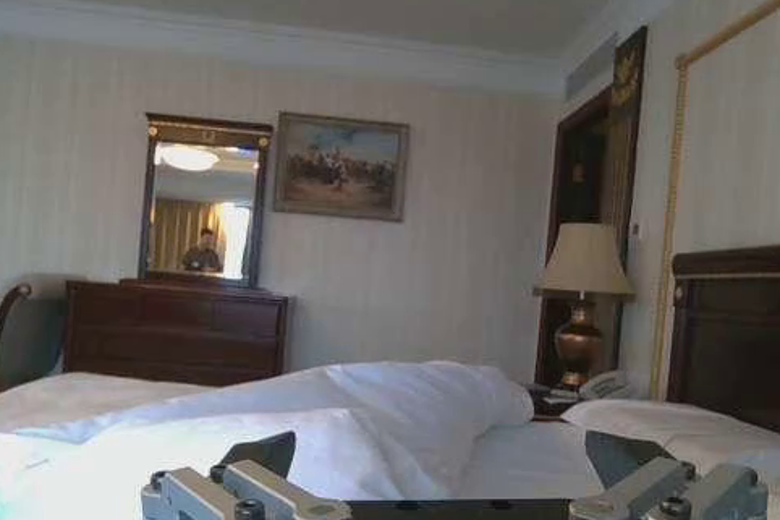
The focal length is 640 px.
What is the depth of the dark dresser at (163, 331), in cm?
319.7
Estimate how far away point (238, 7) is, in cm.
346.0
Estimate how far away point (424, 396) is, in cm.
116.6
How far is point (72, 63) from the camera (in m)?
3.61
